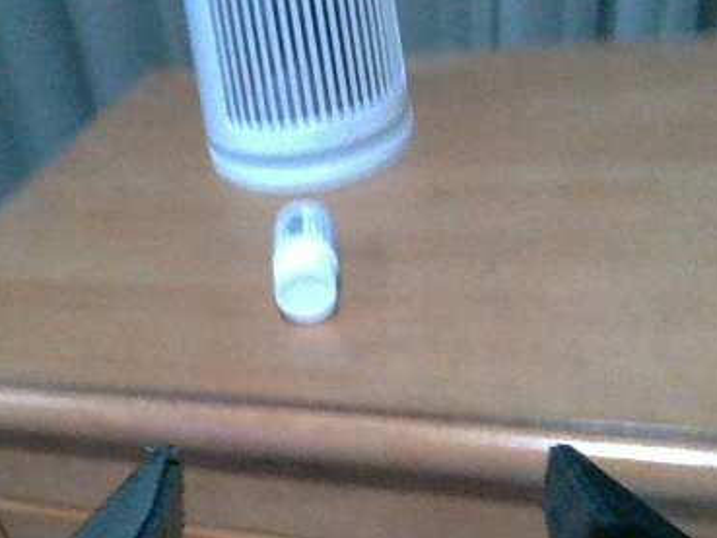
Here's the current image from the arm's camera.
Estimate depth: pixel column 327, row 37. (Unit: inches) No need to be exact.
16 inches
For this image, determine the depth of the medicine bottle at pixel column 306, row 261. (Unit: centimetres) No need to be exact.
32 centimetres
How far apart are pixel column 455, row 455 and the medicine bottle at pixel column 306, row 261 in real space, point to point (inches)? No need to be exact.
4 inches
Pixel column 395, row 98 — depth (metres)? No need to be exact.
0.46 metres
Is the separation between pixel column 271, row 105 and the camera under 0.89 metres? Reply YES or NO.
YES
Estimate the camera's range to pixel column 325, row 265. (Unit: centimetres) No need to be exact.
32 centimetres
